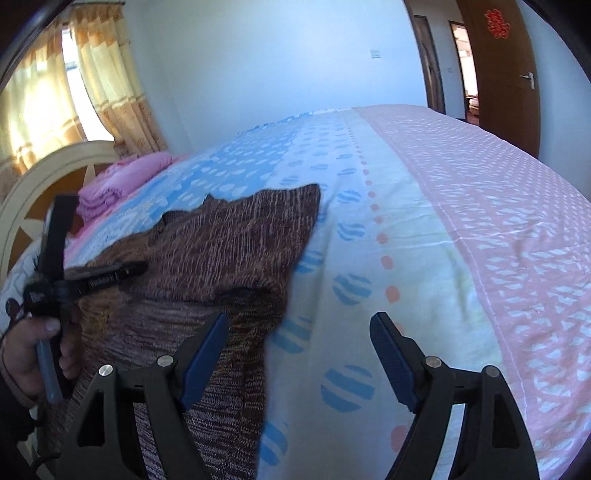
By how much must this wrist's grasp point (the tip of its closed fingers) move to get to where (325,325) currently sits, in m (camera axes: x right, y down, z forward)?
(0.016, 0.009, 0.009)

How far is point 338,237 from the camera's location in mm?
204

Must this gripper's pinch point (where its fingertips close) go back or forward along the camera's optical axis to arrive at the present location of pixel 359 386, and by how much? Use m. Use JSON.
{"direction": "back", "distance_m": 0.025}

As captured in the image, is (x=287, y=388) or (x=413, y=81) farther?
(x=413, y=81)

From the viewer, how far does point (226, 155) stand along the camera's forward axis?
66.3cm

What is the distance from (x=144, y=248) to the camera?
0.32 metres

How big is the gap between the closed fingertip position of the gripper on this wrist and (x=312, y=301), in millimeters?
29

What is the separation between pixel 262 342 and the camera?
13.8 cm

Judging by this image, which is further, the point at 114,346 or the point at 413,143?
the point at 413,143

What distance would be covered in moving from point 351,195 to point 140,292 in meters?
0.28

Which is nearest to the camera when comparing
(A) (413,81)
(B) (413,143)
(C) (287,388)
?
(C) (287,388)

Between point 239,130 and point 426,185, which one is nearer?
point 426,185

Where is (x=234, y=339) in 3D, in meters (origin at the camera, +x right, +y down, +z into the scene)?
(-0.043, 0.057, 0.140)

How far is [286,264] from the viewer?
0.602ft

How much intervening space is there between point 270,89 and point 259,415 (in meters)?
2.27

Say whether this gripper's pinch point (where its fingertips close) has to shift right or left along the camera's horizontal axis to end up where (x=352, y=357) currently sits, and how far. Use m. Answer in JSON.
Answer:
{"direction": "right", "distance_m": 0.030}

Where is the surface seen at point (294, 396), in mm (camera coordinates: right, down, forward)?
(-2, 78, 107)

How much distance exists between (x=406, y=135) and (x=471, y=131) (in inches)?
8.82

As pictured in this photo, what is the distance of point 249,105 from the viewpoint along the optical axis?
1798mm

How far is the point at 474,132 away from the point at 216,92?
2227mm

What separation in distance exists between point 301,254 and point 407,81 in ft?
7.35

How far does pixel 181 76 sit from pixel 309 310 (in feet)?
8.65

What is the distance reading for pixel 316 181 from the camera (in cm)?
31.2

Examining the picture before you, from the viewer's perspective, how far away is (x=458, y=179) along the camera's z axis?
23.6 centimetres

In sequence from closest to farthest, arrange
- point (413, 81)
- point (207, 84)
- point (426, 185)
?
point (426, 185) → point (413, 81) → point (207, 84)

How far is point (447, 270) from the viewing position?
14.3 cm

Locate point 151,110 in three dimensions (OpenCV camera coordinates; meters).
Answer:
(-1.292, -1.266, 1.387)
